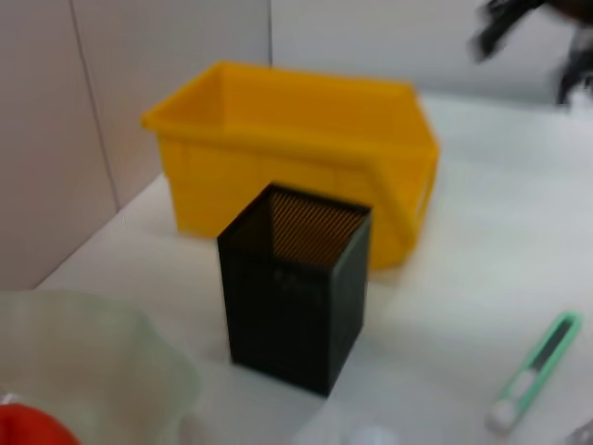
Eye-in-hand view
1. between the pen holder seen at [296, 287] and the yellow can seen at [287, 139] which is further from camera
The yellow can
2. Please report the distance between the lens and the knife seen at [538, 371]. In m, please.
0.367 m
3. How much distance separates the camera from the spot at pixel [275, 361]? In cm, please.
36.0 cm
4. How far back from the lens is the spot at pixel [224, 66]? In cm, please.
52.3 cm
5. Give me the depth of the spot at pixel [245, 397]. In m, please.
0.363 m
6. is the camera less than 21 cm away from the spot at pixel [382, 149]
No
